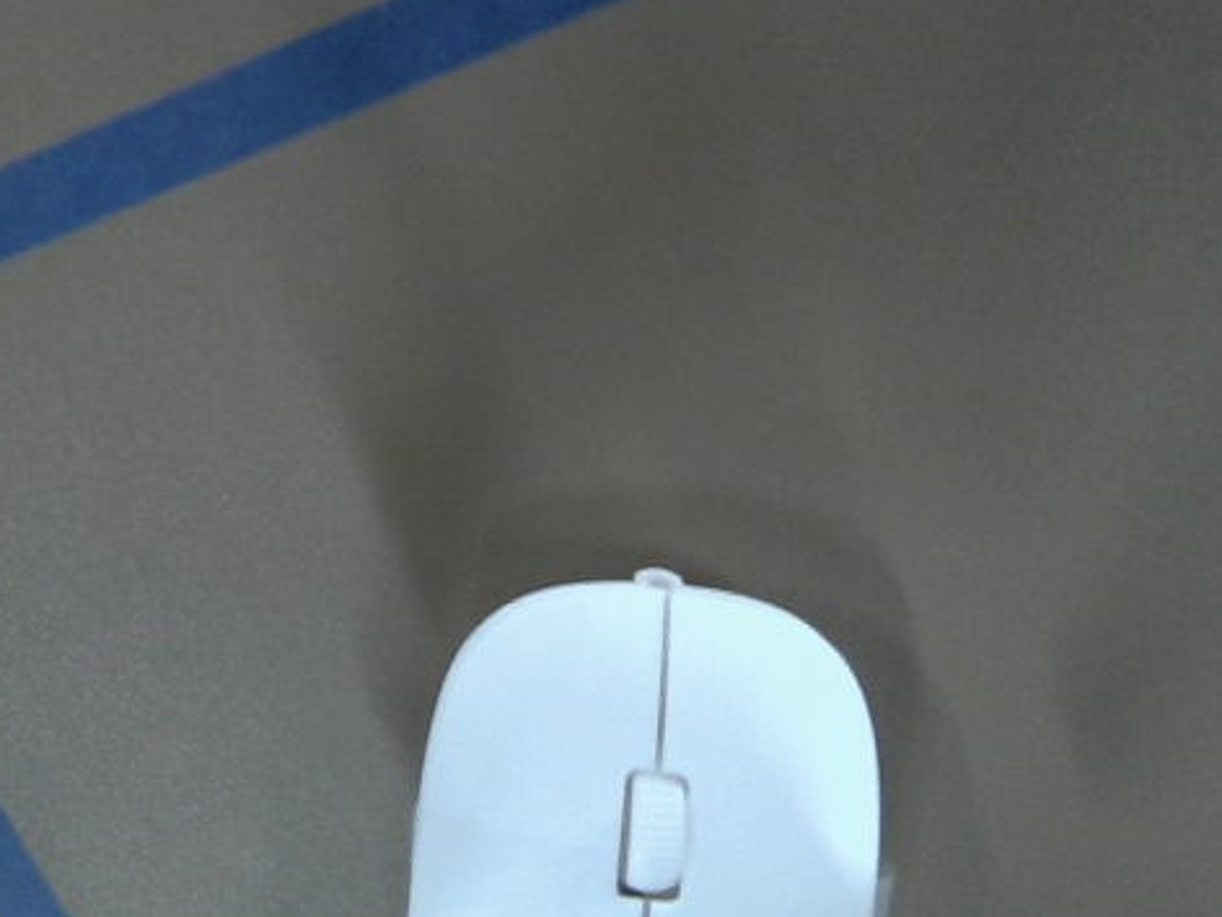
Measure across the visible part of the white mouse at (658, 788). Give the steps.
True size: about 5.8 cm
Edge pixels: (423, 788), (878, 788)
Apparent size = 878 - 423 = 455 px
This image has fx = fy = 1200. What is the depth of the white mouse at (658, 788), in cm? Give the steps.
Depth = focal length * true size / apparent size = 1200 * 5.8 / 455 = 15.3 cm
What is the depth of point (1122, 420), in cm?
15.6
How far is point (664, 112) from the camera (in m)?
0.145
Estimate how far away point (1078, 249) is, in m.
0.150
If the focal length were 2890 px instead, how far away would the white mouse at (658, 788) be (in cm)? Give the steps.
Depth = focal length * true size / apparent size = 2890 * 5.8 / 455 = 36.8 cm
